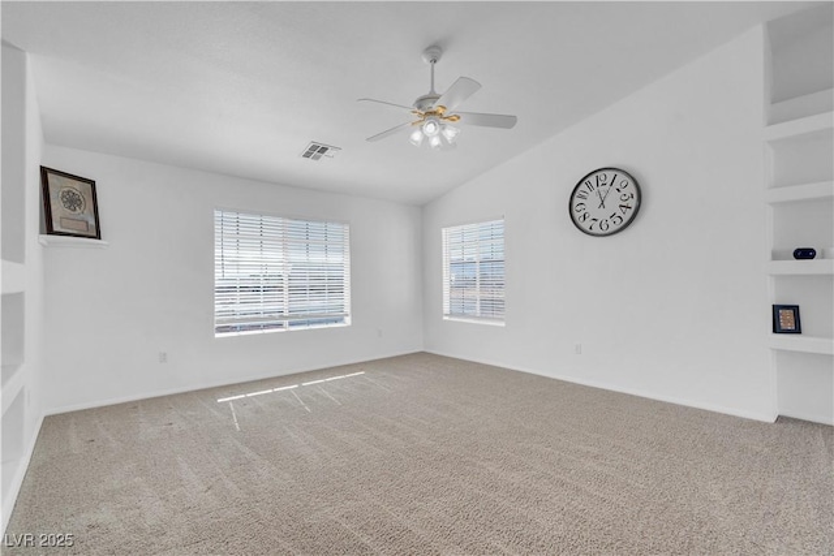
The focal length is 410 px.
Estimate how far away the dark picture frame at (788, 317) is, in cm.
342.1
